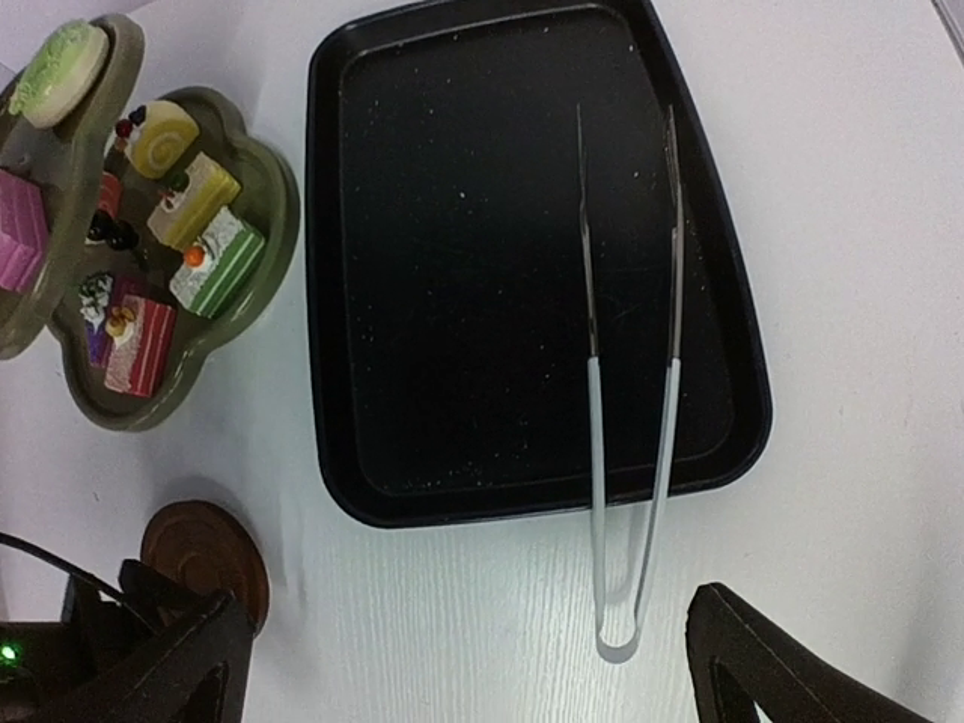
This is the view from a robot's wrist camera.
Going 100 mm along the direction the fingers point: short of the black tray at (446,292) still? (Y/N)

Y

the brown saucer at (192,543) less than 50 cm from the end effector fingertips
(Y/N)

Y

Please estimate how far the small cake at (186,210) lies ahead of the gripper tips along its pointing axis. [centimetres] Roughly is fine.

The small cake at (186,210) is 26 cm ahead.

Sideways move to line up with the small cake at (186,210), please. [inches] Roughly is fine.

7 in to the left to line up with the small cake at (186,210).

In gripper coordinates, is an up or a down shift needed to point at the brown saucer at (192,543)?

In the gripper's own frame, pointing straight at the brown saucer at (192,543) requires the gripper to move down.

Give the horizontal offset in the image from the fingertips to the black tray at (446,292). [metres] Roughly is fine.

Roughly 0.01 m to the left.

